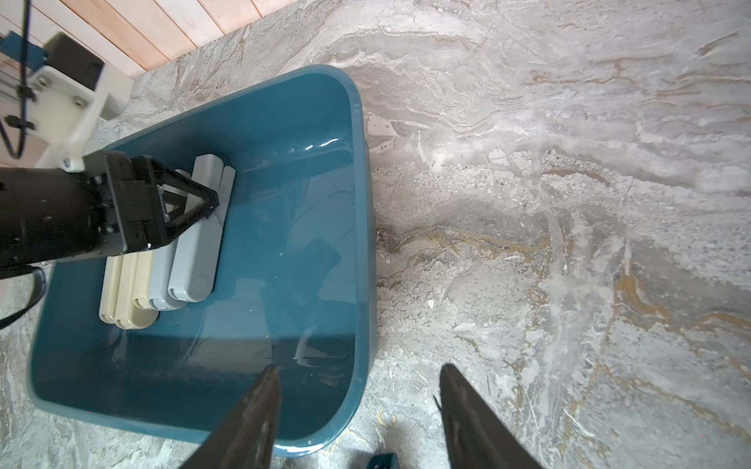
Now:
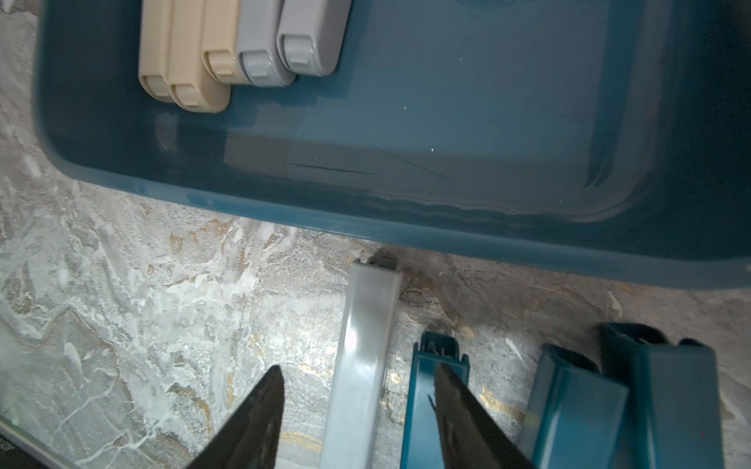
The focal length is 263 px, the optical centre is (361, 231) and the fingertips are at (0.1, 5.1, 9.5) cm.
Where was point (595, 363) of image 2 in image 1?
out of view
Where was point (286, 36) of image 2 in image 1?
[173, 289]
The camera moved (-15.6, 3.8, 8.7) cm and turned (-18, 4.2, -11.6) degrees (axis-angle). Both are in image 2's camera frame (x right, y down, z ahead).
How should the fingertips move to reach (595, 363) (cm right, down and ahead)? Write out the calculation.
Same point in image 1: out of view, so can't triangulate
Depth ≈ 14.0 cm
Right of the camera ≈ 12.5 cm
Down from the camera ≈ 6.6 cm
From the fingertips = (right, down, depth) − fingertips = (12.5, 6.6, 14.0) − (0.1, 5.1, 9.5) = (12.4, 1.5, 4.5) cm
Between the fingers? no
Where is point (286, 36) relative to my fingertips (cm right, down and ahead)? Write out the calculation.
Same point in image 1: (173, 289)
Lens distortion: small
Without the rotation = (173, 289) rotated by (18, -4.2, 11.6) degrees = (142, 163)
Shift in x = 142 − 286 = -144 px
Pixels from centre = 142 − 361 = -219 px
Depth = (focal length × move right − pixels from centre × move ahead) / shift = (263 × (-15.6) − (-219) × 8.7) / (-144) = (-4102.8 − (-1905.3)) / (-144) = -2197.5 / (-144) = 15.3 cm
Right of the camera ≈ -4.3 cm
Down from the camera ≈ -10.6 cm
From the fingertips = (right, down, depth) − fingertips = (-4.3, -10.6, 15.3) − (0.1, 5.1, 9.5) = (-4.4, -15.7, 5.8) cm
Between the fingers? no
